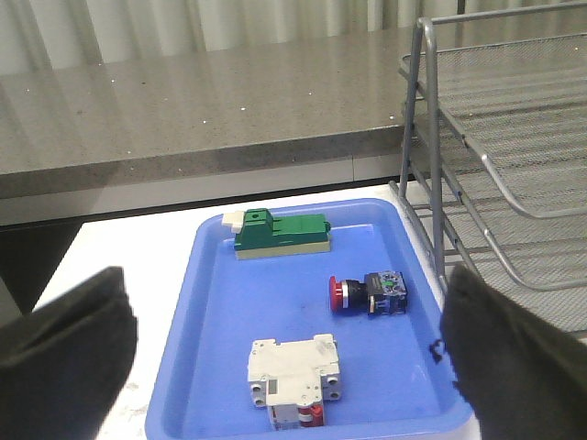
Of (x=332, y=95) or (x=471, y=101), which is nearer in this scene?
(x=471, y=101)

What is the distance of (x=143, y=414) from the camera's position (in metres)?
0.395

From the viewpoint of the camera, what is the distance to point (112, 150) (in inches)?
26.10

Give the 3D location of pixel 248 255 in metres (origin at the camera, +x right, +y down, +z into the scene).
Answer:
(-0.056, 0.066, 0.555)

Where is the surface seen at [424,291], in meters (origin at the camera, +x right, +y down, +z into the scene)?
(0.127, 0.088, 0.443)

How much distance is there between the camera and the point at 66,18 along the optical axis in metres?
1.094

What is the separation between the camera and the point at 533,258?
1.598 feet

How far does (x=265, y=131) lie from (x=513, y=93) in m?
0.327

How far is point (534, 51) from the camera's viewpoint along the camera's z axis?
1.928ft

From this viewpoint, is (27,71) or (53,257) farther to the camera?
(27,71)

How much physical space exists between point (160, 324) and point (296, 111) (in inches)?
15.34

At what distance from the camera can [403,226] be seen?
0.537 metres

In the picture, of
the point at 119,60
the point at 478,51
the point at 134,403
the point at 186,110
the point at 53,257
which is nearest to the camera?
the point at 134,403

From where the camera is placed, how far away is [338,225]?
0.591 metres

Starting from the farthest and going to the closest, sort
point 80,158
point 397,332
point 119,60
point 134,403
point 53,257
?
point 119,60, point 53,257, point 80,158, point 397,332, point 134,403

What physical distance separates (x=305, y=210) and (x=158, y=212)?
24.2 cm

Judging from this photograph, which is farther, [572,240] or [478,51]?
[478,51]

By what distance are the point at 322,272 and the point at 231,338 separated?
130mm

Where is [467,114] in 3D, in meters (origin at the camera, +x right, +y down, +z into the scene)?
(0.189, -0.095, 0.496)

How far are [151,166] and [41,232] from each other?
209 millimetres

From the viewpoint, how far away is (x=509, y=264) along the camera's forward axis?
1.145 feet

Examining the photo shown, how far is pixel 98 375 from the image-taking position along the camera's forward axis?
0.089 m

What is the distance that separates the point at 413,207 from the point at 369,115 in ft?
0.532
